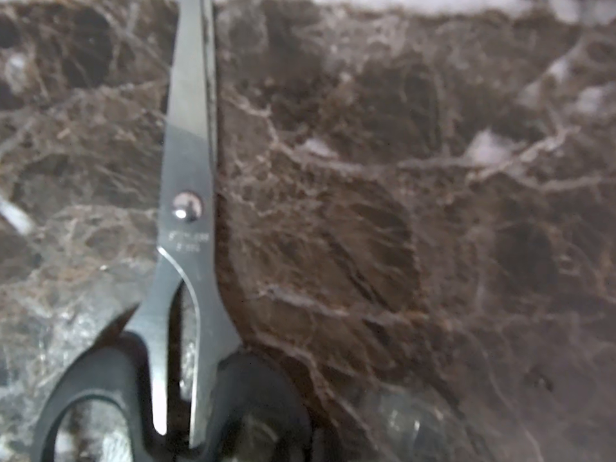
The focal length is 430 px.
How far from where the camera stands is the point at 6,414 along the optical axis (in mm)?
97

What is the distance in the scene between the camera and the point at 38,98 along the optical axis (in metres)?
0.08

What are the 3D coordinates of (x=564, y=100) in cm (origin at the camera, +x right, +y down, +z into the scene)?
(4.6, -2.2, 8.0)

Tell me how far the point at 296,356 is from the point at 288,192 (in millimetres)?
33

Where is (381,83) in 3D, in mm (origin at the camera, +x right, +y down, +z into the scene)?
(13, -25, 79)

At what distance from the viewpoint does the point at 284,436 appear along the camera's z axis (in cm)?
9.4

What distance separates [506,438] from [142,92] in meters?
0.10

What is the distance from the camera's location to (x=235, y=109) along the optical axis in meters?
0.08

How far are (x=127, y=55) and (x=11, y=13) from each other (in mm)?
22

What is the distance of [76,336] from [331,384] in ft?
0.18

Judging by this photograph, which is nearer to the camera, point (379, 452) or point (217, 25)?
point (217, 25)

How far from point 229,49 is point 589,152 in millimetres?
69

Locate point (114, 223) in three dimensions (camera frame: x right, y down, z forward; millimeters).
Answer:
(-39, -1, 86)

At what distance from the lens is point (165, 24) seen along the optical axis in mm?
76

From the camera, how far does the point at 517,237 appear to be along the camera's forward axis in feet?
0.28

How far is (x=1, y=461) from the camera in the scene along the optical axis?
0.328 ft

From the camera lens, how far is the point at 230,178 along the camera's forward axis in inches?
3.29

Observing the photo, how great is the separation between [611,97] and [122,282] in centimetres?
9.9

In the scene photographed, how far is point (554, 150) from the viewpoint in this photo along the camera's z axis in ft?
0.27
